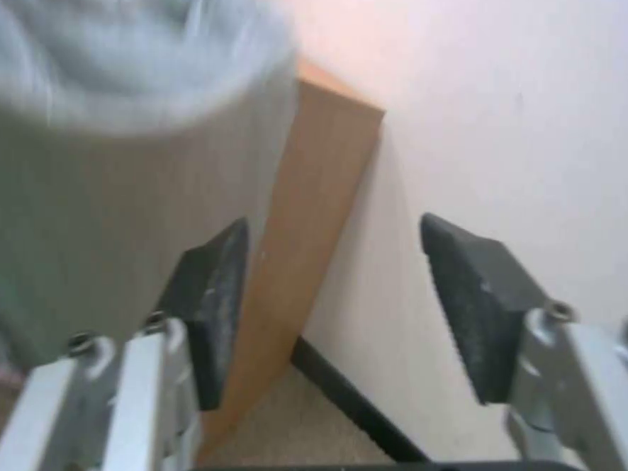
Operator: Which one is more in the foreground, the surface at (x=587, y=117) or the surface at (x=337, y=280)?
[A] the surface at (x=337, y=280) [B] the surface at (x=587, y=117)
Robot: B
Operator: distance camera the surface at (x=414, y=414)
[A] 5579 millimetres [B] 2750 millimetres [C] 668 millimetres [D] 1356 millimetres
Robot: C
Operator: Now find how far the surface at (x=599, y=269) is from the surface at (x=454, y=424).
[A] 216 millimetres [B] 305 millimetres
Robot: B
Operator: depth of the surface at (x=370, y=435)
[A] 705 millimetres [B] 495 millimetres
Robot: A
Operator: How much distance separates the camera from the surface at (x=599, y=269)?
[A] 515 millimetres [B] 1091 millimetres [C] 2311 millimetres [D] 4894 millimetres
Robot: A
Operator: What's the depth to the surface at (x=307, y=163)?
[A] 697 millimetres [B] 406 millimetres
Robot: B
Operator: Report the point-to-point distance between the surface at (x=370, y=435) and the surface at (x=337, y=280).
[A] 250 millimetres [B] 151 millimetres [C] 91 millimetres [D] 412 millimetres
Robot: A
